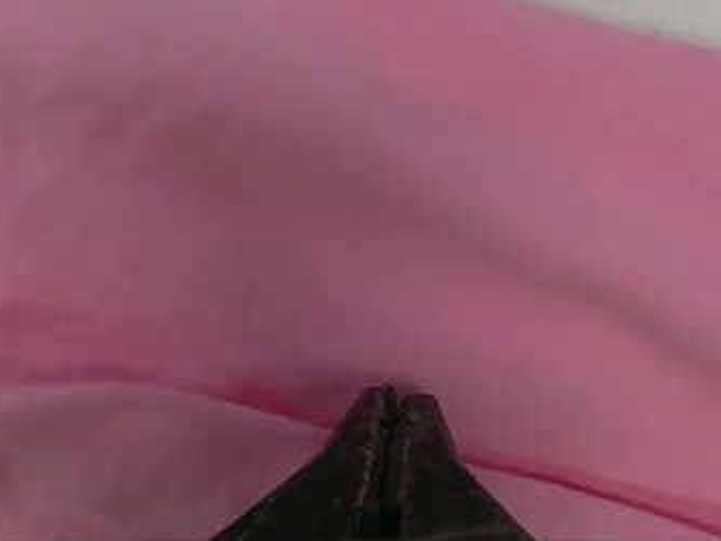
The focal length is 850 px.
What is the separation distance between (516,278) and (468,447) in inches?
1.37

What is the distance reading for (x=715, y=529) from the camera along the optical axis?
16.1 centimetres

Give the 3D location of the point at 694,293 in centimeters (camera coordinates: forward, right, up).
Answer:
(15.7, 6.4, -0.4)

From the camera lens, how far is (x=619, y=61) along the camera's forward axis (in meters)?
0.160

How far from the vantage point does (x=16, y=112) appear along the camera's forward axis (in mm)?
171

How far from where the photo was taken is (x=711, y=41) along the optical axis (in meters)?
0.152

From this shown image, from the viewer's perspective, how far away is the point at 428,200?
16.1cm

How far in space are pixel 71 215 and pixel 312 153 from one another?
50 mm

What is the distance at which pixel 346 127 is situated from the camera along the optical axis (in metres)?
0.161

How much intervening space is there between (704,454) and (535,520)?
36 mm

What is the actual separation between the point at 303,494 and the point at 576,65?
4.05 inches

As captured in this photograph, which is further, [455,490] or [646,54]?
[646,54]

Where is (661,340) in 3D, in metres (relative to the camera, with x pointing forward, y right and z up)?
(0.158, 0.058, -0.013)

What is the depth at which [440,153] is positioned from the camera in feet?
0.528

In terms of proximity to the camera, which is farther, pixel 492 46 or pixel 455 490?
pixel 492 46

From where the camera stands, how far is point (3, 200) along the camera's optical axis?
0.567 feet

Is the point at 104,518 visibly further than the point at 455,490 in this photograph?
Yes

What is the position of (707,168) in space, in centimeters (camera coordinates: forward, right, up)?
(15.9, 6.7, 2.0)

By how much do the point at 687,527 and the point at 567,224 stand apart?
66 mm

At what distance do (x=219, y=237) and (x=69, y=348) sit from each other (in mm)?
37

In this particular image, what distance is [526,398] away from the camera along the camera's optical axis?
16.2cm
